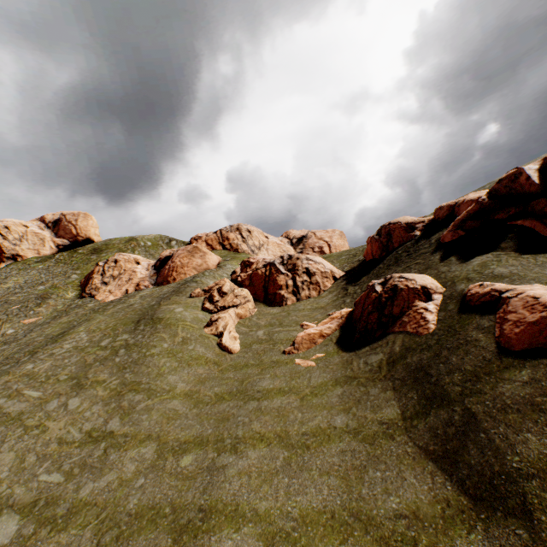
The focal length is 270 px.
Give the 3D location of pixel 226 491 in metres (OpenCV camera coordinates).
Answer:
(-1.60, 7.36, 9.22)

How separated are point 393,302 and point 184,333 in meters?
15.7

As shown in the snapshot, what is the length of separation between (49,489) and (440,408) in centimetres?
1581

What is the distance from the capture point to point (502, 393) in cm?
830

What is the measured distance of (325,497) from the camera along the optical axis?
8273mm

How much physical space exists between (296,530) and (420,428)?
4927 millimetres

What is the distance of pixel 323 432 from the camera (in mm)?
10742

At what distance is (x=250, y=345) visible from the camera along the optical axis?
20906 millimetres

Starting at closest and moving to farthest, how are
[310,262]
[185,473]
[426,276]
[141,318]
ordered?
1. [185,473]
2. [426,276]
3. [141,318]
4. [310,262]

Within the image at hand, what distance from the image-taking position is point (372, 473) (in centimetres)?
848

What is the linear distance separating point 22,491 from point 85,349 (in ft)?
39.3

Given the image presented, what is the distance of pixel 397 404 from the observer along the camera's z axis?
1058 centimetres

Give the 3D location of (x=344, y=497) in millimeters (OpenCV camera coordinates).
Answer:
(2120, 6640, 8125)

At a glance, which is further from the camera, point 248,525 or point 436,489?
point 248,525

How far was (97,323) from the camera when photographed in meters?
27.4

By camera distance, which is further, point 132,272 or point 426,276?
point 132,272

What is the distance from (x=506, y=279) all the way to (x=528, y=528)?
10.2m

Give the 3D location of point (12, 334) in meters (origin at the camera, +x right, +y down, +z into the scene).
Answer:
(-30.24, 7.08, 31.67)

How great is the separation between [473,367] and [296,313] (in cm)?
1687

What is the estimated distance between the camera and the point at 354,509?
303 inches

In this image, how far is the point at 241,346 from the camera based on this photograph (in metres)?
21.1

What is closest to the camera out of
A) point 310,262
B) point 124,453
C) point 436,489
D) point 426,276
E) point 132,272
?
point 436,489

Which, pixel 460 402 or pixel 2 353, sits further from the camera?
pixel 2 353
